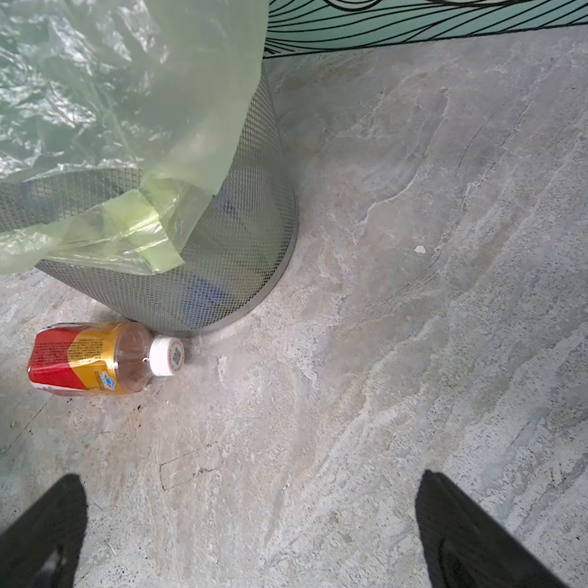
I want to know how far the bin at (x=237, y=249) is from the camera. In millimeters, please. 286 mm.
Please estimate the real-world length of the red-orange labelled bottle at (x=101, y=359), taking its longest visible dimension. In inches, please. 5.3 in.
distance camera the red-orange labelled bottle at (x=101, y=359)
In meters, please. 0.309 m.
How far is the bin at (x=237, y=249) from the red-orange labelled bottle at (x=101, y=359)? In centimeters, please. 13.9 cm.
